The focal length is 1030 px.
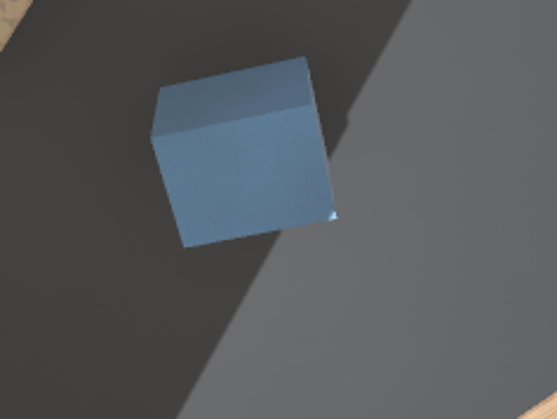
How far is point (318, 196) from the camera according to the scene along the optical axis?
263 mm

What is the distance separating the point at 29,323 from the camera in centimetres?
32.0

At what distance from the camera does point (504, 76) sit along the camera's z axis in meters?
0.282

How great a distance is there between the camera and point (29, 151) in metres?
0.289

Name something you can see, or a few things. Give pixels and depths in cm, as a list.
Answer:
- block [243,154]: 25.6 cm

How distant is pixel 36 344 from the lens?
0.324 meters

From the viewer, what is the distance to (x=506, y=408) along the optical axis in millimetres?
341
